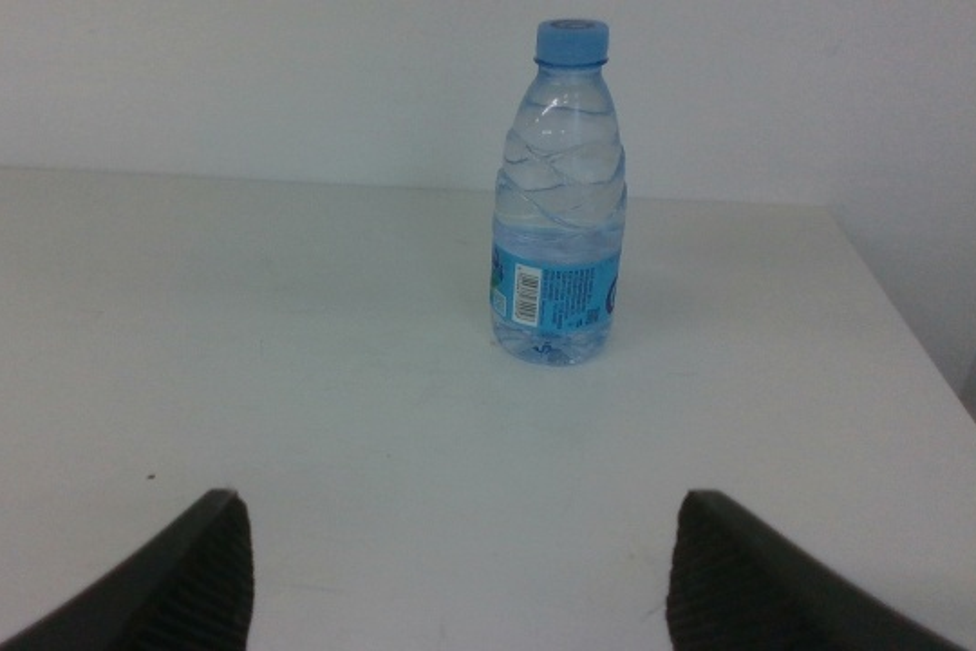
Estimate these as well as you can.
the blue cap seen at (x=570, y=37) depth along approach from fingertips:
268 mm.
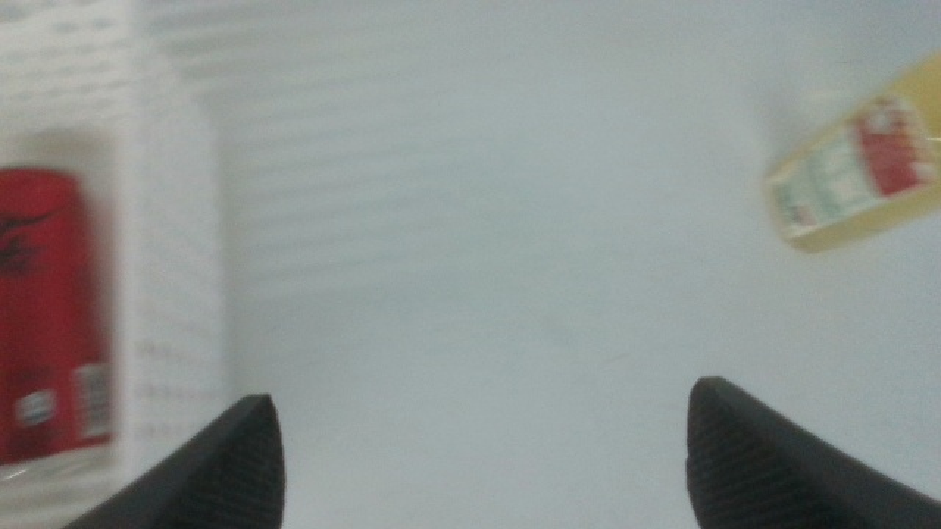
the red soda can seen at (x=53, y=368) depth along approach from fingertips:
187 mm.
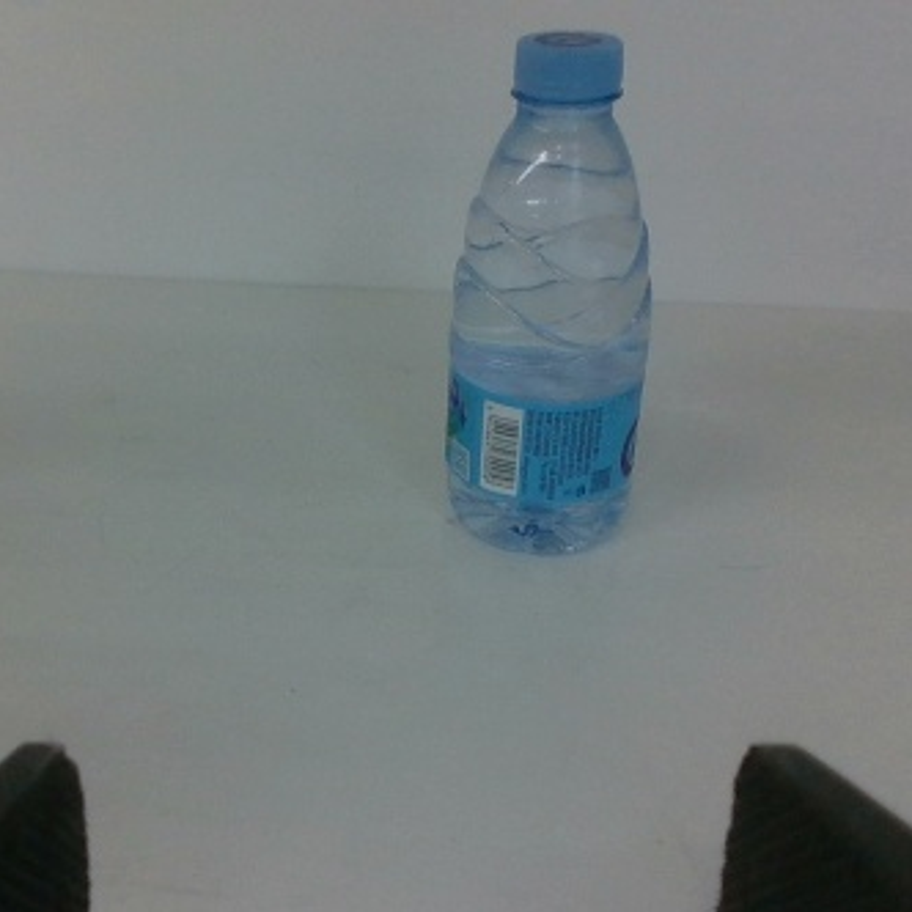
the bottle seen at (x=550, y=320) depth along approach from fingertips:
275 mm.
